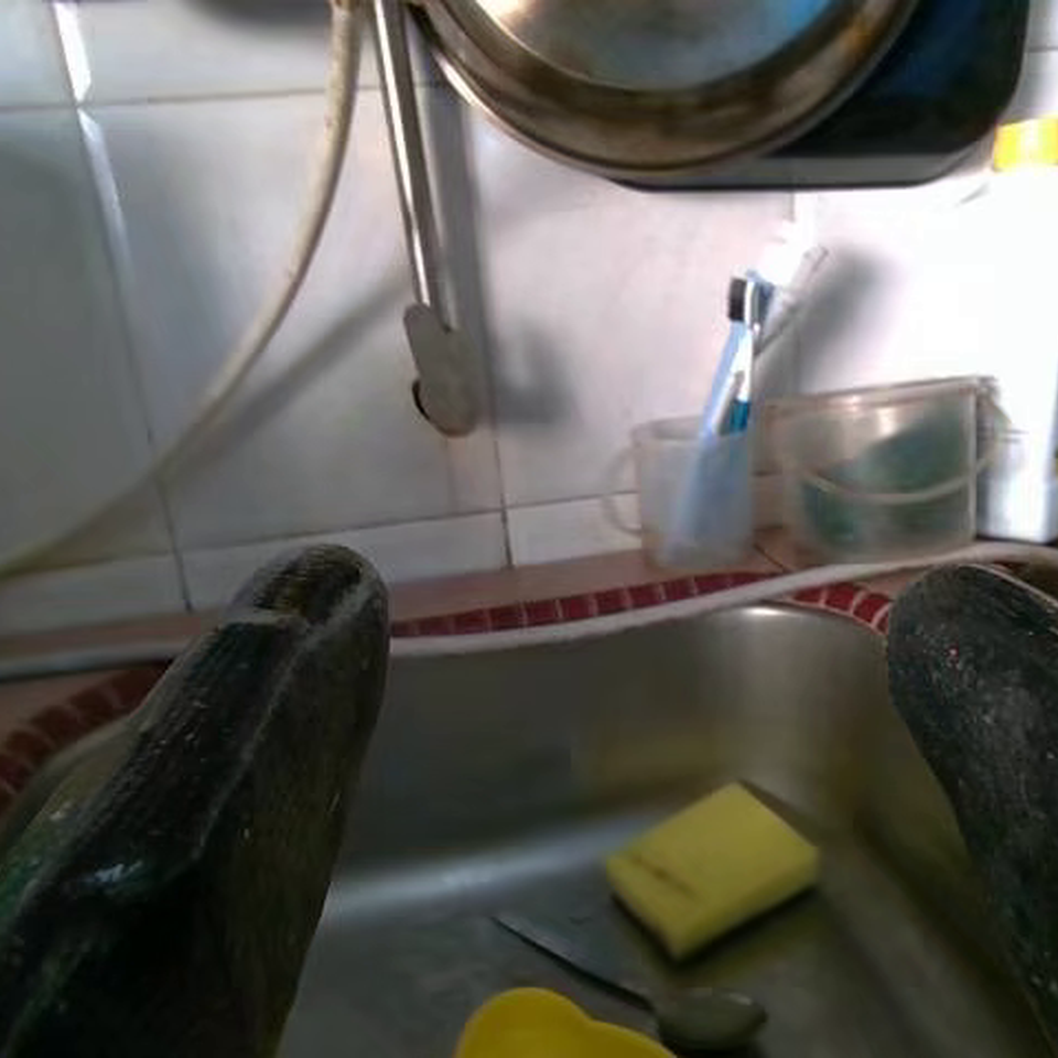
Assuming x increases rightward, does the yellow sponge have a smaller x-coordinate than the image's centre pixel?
no
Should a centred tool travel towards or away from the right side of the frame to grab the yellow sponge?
towards
